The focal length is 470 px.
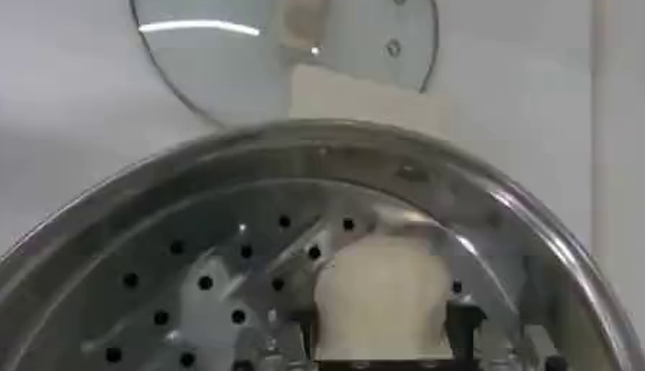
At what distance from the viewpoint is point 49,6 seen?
40.7 centimetres

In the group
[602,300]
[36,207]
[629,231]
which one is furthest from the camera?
[629,231]

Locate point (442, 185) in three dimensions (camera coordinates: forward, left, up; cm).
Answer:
(22.6, -5.9, 0.0)

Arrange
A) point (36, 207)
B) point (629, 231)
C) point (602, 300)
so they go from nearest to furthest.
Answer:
point (602, 300) < point (36, 207) < point (629, 231)

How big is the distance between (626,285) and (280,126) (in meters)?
0.415

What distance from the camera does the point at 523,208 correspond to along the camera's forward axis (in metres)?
0.211

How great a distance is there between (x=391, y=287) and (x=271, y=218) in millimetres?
76

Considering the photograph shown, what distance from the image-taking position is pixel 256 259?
0.238 m

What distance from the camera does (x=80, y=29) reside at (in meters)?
0.408

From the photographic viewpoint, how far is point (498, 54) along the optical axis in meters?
0.504

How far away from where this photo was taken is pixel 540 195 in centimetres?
47.1

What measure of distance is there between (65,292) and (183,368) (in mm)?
64

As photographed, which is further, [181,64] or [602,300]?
[181,64]

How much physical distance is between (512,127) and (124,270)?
0.407 m

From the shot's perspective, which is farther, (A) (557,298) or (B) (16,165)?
(B) (16,165)

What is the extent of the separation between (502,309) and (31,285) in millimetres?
212

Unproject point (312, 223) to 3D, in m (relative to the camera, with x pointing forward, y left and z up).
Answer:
(0.244, 0.005, -0.019)

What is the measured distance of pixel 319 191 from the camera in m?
0.243

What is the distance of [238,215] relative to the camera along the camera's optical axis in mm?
235

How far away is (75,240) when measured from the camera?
0.184 metres

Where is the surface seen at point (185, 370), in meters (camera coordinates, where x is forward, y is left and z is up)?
(0.223, 0.064, -0.087)

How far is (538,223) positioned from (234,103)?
289 millimetres
